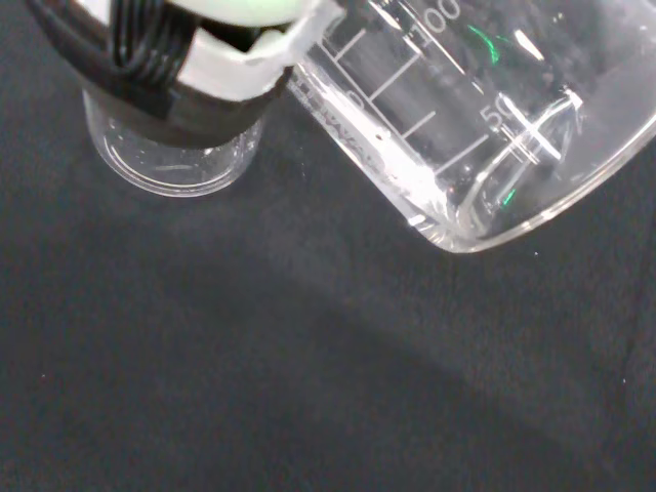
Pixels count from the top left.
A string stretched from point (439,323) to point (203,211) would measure 0.102 m.
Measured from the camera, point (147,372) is 0.209 m away.
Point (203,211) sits 0.239 m from the camera.
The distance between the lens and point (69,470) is 0.191 m.
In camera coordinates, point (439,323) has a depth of 0.247 m.
